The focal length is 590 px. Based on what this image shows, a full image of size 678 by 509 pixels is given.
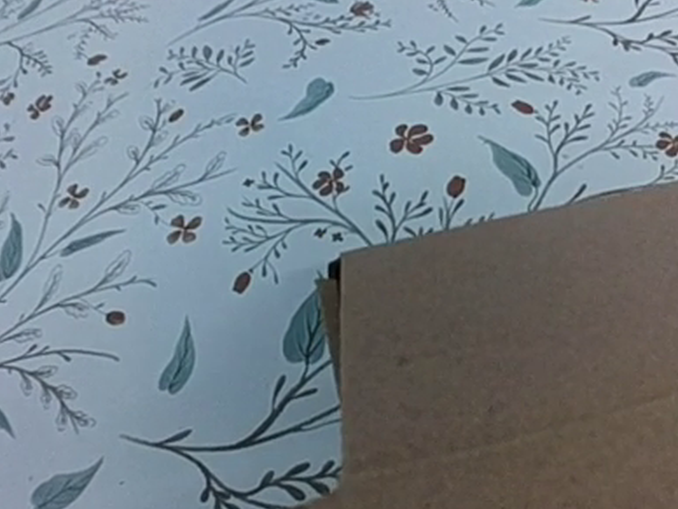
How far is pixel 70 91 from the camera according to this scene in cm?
28.5

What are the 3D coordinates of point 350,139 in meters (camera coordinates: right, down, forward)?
(0.004, -0.045, 0.231)

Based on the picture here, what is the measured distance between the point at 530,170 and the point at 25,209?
216 millimetres

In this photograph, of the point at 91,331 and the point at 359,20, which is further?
the point at 359,20

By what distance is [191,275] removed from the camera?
8.27 inches

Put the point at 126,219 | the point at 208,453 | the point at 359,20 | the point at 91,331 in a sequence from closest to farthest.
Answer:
the point at 208,453 < the point at 91,331 < the point at 126,219 < the point at 359,20

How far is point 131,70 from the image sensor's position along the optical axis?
28.2 cm

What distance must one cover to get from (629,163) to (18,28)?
368mm

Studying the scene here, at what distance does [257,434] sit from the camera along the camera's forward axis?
175 millimetres

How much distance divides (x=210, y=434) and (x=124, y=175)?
122 millimetres

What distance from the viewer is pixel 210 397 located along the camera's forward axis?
0.604ft

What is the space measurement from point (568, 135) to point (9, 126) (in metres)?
0.273

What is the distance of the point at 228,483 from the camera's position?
0.168 meters

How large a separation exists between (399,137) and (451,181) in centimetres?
3.0

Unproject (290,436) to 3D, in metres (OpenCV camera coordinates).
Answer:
(-0.015, 0.054, 0.173)

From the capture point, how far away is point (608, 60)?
23.5 cm

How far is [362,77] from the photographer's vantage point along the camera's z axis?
249 millimetres

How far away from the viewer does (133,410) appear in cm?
18.6

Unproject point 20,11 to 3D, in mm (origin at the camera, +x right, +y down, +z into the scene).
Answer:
(-225, -167, 353)

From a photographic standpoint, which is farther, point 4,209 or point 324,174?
point 4,209

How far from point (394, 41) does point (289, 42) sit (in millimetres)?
50

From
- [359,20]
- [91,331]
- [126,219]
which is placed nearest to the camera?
[91,331]

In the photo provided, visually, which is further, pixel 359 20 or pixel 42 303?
pixel 359 20
